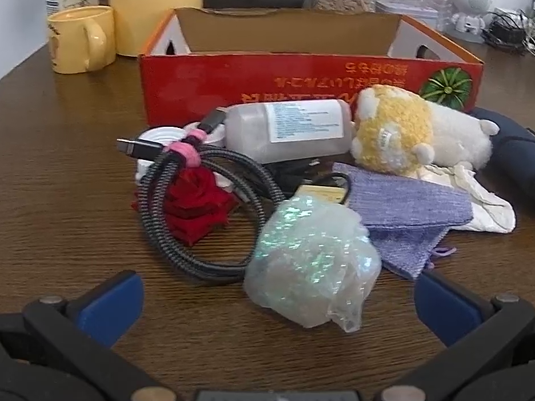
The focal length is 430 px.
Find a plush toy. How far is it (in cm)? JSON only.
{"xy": [404, 133], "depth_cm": 26.9}
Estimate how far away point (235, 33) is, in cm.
56.0
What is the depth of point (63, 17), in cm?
52.5
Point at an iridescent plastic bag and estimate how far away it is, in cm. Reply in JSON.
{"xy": [312, 270], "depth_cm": 18.3}
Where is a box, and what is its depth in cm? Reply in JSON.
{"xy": [202, 61], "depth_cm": 34.9}
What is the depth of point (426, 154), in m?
0.264
